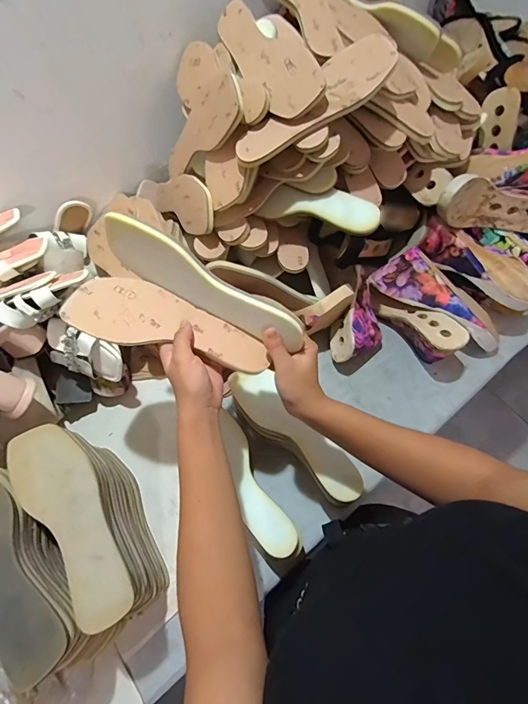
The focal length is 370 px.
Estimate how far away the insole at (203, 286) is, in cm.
41.0
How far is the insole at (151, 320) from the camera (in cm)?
42.2
